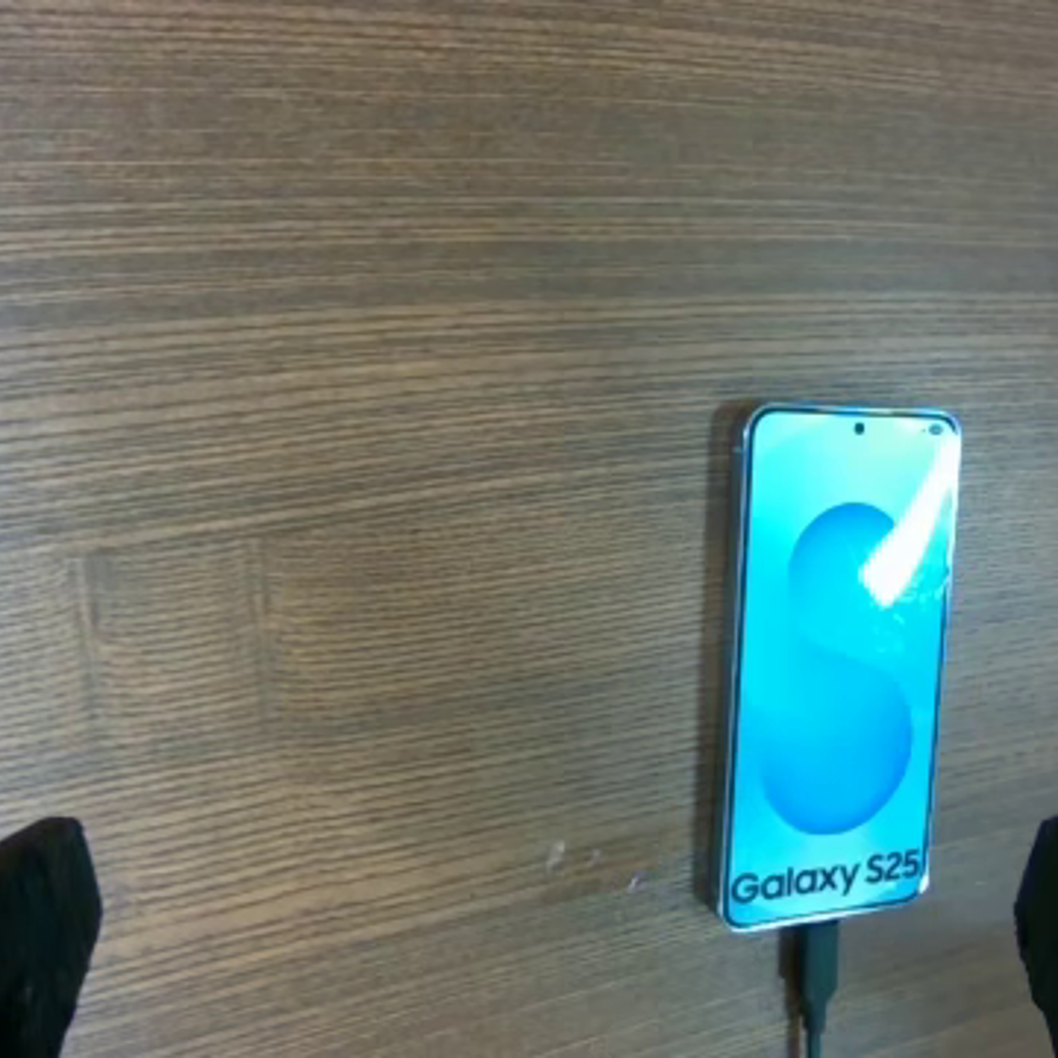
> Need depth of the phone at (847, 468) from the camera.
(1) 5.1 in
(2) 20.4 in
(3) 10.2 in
(3) 10.2 in
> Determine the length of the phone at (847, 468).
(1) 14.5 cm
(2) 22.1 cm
(1) 14.5 cm
